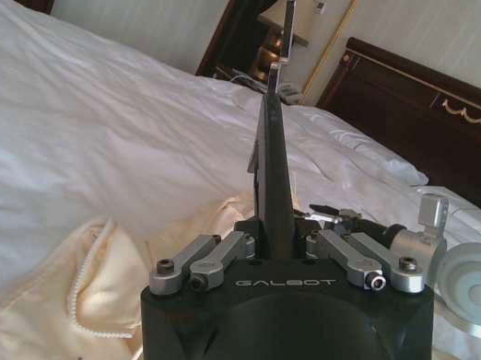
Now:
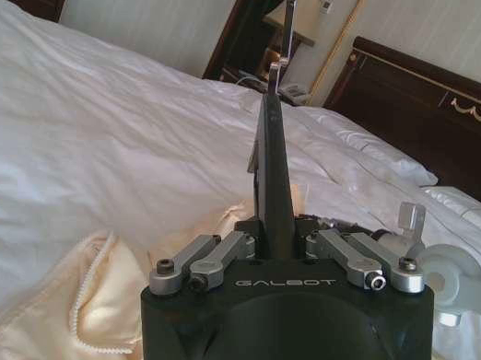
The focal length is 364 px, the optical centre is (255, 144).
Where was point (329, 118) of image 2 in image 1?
[322, 117]
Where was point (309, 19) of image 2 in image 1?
[302, 19]
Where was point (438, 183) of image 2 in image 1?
[428, 183]
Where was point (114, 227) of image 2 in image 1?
[112, 215]
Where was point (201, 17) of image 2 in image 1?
[194, 15]
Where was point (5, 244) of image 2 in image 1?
[0, 229]
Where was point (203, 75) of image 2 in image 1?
[196, 73]
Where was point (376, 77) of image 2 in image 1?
[369, 78]
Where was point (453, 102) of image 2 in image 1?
[445, 104]
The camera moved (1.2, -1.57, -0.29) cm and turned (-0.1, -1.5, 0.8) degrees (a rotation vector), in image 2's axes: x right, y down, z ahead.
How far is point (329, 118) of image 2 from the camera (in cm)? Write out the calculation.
Match in image 1: (322, 117)
Lens distortion: small
Corrected for the turn = (322, 117) rotated by (0.1, 1.5, -0.8) degrees = (332, 115)
Disparity in x = 332 - 329 = 3 px, too small to triangulate
Depth ~ 215.5 cm
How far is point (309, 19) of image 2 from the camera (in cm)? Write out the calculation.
Match in image 1: (302, 19)
Lens distortion: small
Corrected for the turn = (302, 19) rotated by (0.1, 1.5, -0.8) degrees = (310, 17)
Disparity in y = 17 - 19 = -2 px, too small to triangulate
Depth ~ 262.0 cm
